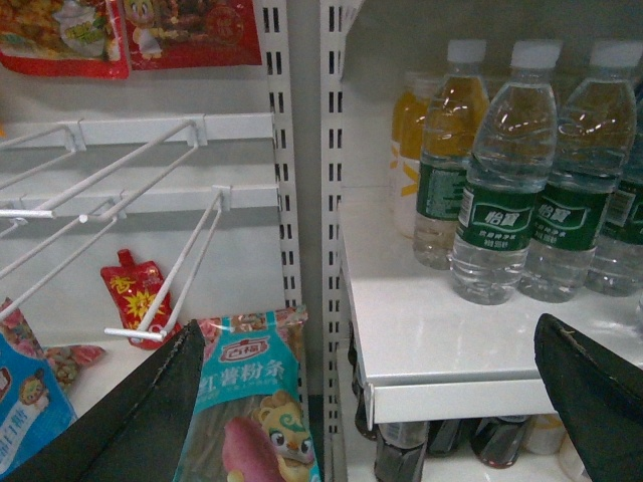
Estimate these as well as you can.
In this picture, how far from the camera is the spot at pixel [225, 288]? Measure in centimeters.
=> 67 cm.
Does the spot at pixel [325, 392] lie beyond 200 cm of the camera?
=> No.
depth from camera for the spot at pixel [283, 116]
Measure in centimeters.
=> 55 cm.
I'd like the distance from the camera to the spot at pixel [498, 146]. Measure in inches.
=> 13 in.
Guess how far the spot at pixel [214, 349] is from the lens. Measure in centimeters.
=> 64 cm.
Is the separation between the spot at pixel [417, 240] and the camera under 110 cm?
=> Yes.
